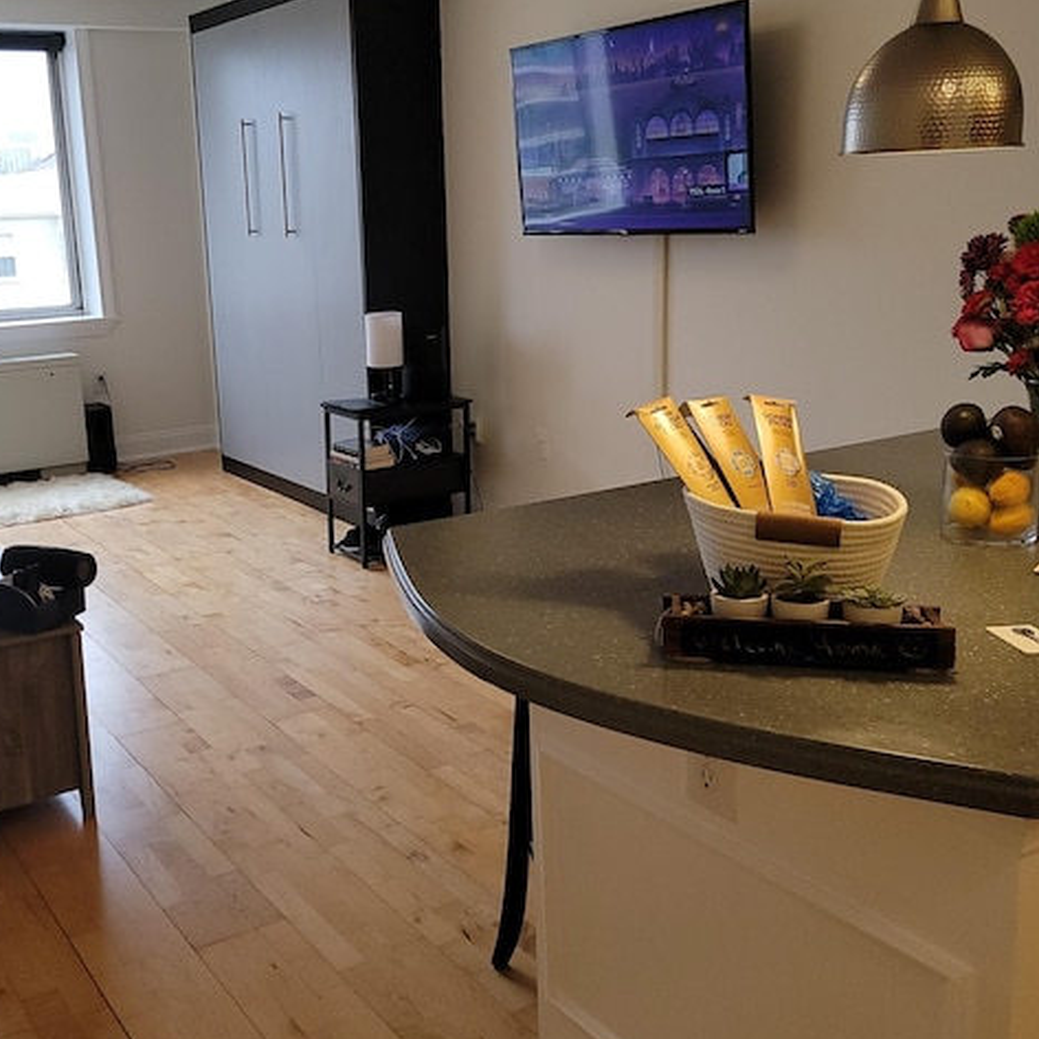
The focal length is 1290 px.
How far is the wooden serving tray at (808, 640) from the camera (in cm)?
137.7
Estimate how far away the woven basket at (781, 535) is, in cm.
144.1
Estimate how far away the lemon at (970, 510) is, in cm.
183.0
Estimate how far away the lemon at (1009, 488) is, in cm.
180.1
